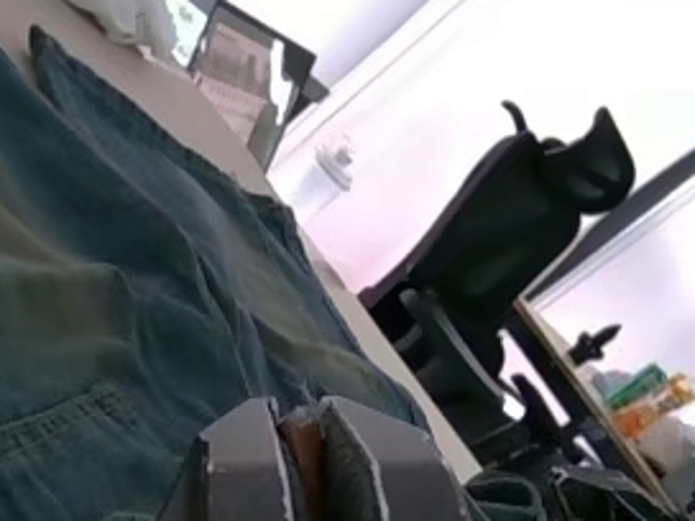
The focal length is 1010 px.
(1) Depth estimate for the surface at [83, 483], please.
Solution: 28.4cm
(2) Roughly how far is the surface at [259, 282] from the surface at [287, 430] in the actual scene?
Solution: 52.0cm
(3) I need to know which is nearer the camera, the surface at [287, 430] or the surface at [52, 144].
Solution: The surface at [287, 430]
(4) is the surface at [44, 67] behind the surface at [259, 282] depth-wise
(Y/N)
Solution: N
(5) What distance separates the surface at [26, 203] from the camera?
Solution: 39.3cm
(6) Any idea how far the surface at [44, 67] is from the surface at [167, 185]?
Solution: 9.5cm
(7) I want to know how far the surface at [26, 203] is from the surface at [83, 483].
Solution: 14.9cm
